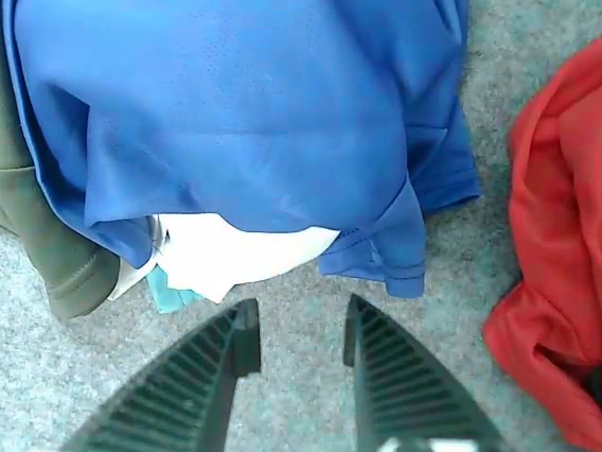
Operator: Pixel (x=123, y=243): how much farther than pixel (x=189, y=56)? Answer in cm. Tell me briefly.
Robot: 7.1 cm behind.
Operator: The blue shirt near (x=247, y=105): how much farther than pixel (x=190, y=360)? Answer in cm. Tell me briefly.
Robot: 4.5 cm behind.
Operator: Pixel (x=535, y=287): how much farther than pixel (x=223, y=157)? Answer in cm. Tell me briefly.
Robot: 7.6 cm behind.
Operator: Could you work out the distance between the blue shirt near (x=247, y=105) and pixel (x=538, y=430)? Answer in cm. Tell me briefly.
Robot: 23.6 cm or so.
